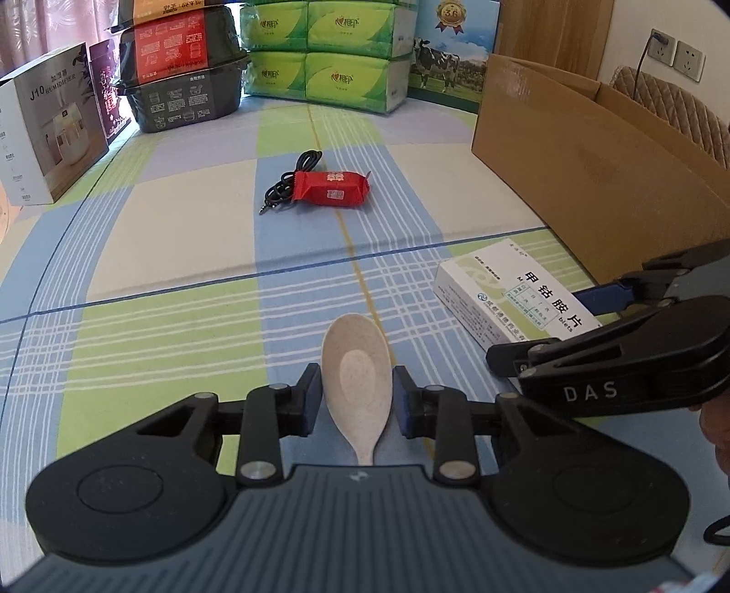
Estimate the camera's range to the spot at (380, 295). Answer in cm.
22.0 centimeters
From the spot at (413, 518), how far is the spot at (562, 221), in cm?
29.0 centimeters
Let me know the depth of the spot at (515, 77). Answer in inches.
10.0 inches
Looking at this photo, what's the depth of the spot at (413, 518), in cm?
4.7 centimeters
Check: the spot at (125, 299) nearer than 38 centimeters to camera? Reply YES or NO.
YES
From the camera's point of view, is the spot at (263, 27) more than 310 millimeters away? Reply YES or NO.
YES
